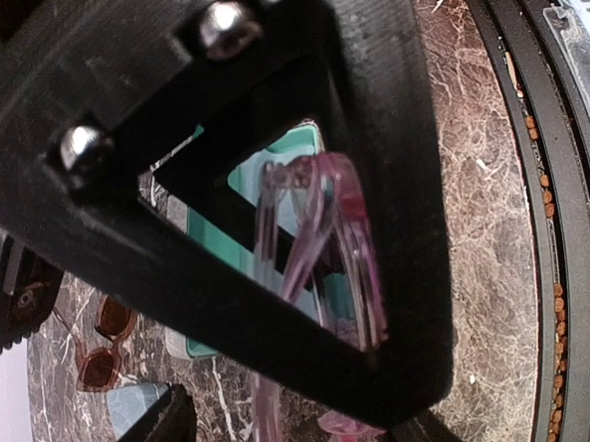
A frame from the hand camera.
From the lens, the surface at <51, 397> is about 38.1 cm away.
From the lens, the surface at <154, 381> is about 28.4 cm away.
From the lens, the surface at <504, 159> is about 18.8 cm away.
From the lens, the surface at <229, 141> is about 9.8 cm away.
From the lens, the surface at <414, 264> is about 4.1 cm away.
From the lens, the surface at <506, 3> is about 20.0 cm away.
